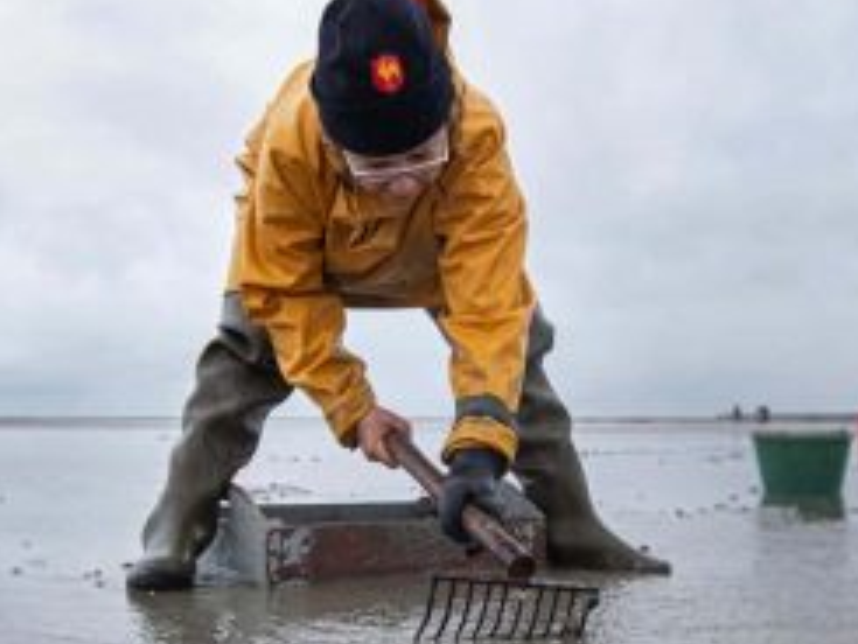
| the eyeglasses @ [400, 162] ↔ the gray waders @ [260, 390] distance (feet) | 2.4 |
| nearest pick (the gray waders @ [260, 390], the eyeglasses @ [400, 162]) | eyeglasses |
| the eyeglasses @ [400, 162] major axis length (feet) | 0.5 |
